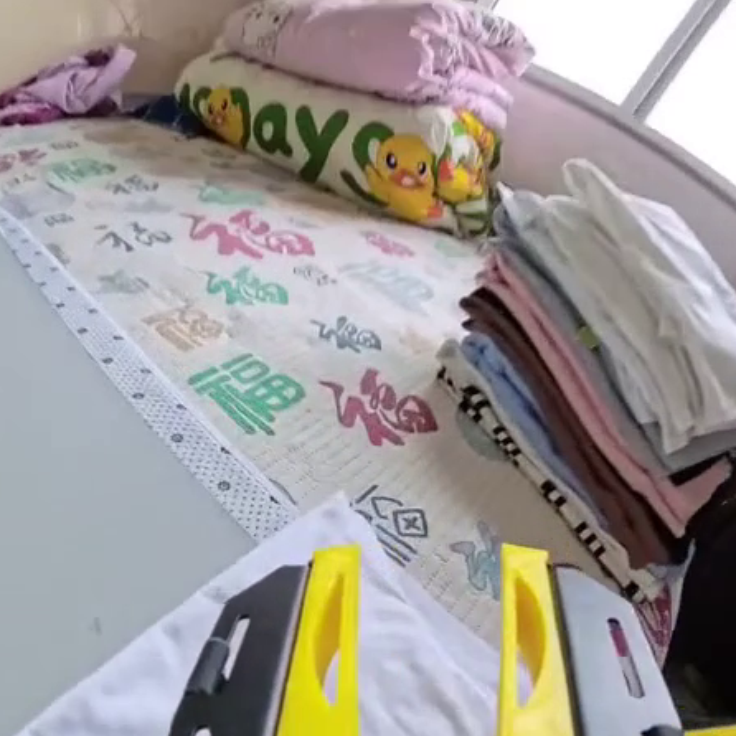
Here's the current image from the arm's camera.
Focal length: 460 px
Prompt: Based on this photo, what's the distance between pixel (x=481, y=185) and pixel (x=438, y=580)? Use m.
Response: 1.195 m

Prompt: What's the camera depth reading for pixel (x=398, y=416)? Use m.
Response: 0.500 m

Prompt: distance pixel (x=721, y=223) and pixel (x=241, y=547)
Use m.
Response: 1.469 m

Prompt: For this image, determine the depth of pixel (x=481, y=185). Use m.
Response: 1.282 m

Prompt: how far away is pixel (x=119, y=174) from pixel (x=476, y=406)
Use m.
Response: 0.901 m

Prompt: Please report the distance between the lens and pixel (x=119, y=174). Use m.
Response: 0.927 m

Prompt: Estimate depth: pixel (x=476, y=406). Use m.
Response: 0.548 m

Prompt: How far back from the lens is pixel (x=721, y=223)? Use m.
Response: 1.110 m

